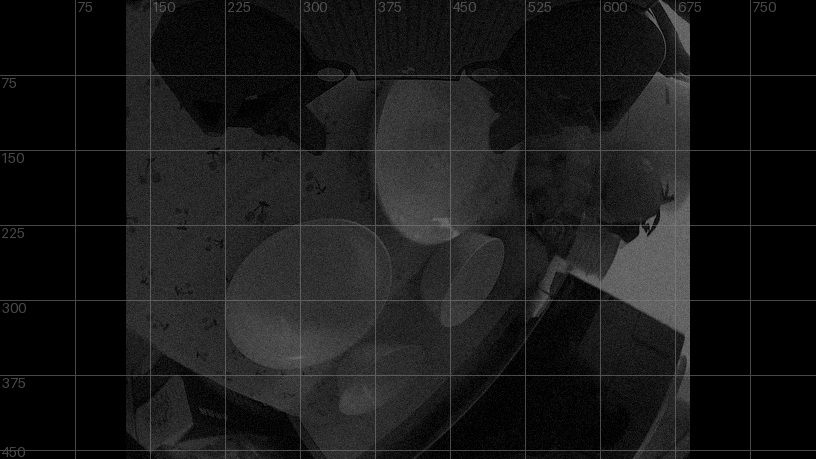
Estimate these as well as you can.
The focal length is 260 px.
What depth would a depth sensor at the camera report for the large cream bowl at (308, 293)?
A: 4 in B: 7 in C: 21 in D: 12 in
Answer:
B
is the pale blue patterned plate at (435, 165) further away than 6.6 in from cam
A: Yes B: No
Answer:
A
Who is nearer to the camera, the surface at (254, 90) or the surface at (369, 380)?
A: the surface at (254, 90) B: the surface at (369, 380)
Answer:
A
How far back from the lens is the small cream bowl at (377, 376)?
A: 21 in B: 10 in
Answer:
B
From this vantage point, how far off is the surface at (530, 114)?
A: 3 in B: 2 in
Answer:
A
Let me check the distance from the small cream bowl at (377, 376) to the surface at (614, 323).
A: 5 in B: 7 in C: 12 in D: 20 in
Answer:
C
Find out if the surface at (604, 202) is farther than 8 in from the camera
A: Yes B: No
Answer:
A
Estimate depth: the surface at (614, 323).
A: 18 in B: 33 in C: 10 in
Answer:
C
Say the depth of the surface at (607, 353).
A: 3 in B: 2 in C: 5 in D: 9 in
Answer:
D
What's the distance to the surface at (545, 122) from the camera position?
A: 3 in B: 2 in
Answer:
A
